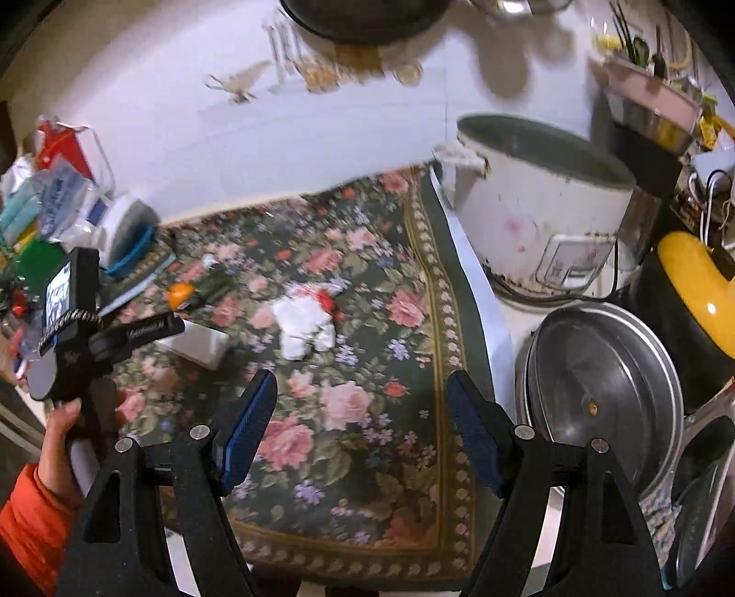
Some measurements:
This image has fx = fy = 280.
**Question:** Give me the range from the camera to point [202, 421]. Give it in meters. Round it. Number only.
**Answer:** 0.27

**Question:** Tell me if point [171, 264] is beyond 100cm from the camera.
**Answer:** no

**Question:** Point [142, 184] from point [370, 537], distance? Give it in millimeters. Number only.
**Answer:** 752

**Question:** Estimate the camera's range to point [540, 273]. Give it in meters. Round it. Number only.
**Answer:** 0.27

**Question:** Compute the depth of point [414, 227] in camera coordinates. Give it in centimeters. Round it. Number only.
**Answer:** 39

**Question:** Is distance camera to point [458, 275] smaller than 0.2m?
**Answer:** no

